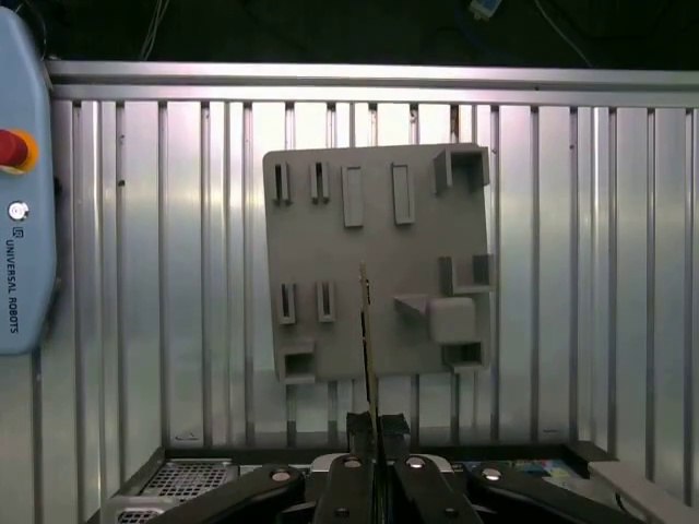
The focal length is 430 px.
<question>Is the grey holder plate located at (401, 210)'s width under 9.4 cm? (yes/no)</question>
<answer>No.</answer>
